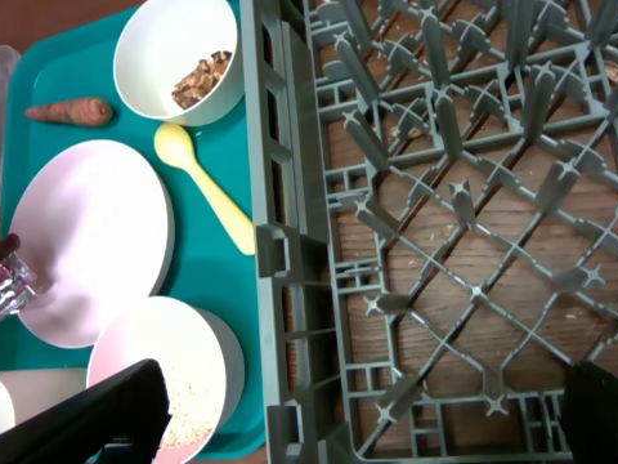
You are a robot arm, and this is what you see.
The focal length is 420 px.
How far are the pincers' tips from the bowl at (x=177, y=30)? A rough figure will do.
15 inches
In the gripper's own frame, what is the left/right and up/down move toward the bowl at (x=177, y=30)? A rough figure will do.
Left 7 inches and up 3 inches
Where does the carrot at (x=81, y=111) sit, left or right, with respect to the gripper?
Left
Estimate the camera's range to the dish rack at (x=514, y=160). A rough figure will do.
12 inches
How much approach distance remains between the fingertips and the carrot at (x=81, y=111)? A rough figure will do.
13 inches
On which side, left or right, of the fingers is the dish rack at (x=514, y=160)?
Right
